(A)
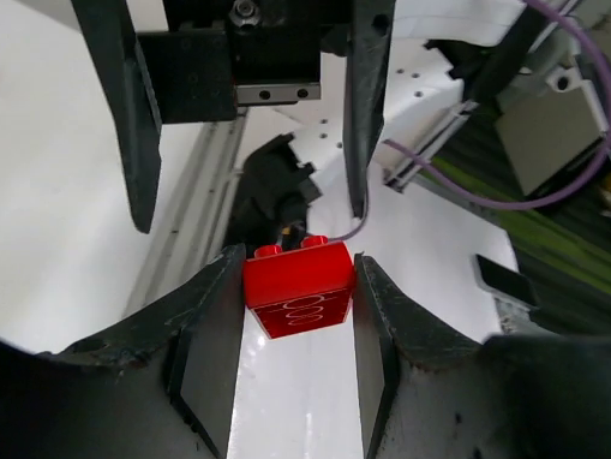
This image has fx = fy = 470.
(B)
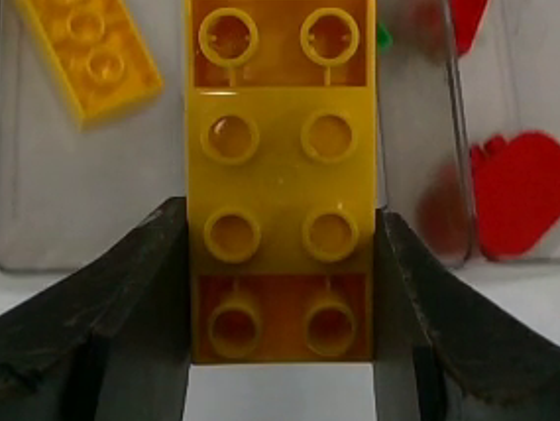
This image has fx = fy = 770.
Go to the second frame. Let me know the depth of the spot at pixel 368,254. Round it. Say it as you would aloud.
Fourteen centimetres.
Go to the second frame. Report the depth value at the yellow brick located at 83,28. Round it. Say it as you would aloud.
Twenty-seven centimetres.
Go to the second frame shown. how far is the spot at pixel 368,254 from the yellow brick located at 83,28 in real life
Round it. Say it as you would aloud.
Seventeen centimetres.
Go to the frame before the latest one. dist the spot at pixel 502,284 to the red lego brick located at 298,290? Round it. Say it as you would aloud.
Eighty-two centimetres.
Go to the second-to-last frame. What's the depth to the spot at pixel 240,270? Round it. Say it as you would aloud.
Fourteen centimetres.
